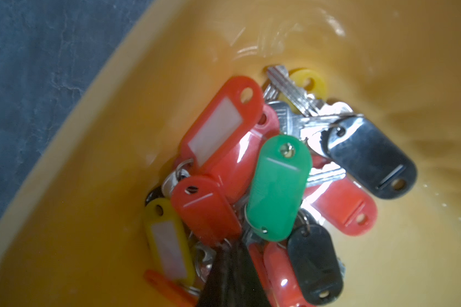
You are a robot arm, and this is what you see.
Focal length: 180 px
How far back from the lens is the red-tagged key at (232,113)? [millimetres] Approx. 79 mm.
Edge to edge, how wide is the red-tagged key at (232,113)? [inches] Approx. 0.8 in.
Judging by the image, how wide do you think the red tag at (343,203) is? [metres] Approx. 0.022 m.
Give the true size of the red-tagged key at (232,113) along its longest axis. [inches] Approx. 1.7 in.
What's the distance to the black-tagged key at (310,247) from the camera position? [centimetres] Approx. 9.0 cm.
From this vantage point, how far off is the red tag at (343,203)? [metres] Approx. 0.090 m.
